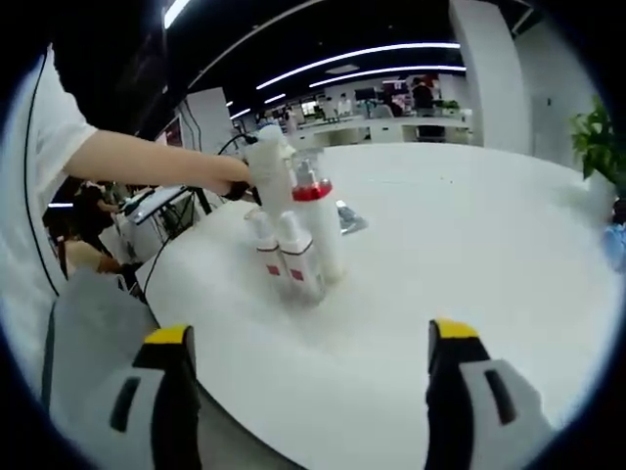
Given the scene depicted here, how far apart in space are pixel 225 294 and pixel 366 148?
3.075 feet

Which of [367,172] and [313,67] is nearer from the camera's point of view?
[367,172]

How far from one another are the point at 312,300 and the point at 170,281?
32.6 cm

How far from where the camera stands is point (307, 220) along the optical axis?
0.698 feet

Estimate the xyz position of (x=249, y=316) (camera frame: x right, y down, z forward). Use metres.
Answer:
(-0.080, 0.108, 0.245)

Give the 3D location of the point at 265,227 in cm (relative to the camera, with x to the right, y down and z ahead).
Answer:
(-4.7, -0.7, 20.8)

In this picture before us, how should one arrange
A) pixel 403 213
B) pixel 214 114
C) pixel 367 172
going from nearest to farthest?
pixel 403 213 → pixel 367 172 → pixel 214 114

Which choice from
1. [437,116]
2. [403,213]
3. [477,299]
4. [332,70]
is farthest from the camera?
[332,70]

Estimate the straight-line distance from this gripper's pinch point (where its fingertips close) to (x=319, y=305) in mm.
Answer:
116

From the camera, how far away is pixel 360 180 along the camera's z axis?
56.0 cm

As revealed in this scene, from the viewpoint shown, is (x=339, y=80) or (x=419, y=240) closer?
(x=419, y=240)

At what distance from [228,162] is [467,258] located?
38.0cm

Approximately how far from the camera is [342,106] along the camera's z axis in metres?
4.454

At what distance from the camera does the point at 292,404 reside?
0.454 feet

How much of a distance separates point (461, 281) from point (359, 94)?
16.802 ft

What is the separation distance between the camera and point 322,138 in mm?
2669

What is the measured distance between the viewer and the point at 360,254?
0.985 feet

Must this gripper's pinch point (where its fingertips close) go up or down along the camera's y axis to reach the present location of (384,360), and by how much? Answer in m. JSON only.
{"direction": "down", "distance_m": 0.064}

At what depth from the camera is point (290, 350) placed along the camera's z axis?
0.193 m

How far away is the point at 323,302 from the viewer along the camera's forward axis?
0.242 m

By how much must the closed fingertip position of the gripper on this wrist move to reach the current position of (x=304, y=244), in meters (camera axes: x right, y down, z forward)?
(-0.018, -0.045, 0.075)

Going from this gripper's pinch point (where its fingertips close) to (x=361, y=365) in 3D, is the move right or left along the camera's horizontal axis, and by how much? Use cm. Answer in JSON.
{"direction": "right", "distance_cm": 3.6}

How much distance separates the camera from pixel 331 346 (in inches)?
7.40

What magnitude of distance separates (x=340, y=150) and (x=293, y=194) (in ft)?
3.021

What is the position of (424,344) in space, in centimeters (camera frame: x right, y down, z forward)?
(11.2, 10.8, 15.7)

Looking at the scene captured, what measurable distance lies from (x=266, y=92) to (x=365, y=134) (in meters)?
2.808

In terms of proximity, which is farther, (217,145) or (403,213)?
(217,145)
